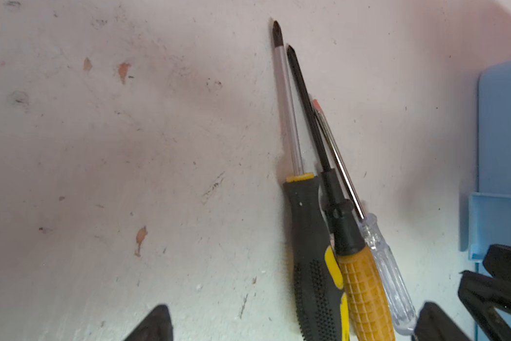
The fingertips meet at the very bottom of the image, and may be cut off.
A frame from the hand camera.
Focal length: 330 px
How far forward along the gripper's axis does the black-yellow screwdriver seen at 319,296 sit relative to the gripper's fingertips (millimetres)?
roughly 44 mm
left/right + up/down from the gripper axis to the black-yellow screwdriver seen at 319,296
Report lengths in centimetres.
right 1.4 cm and down 4.1 cm
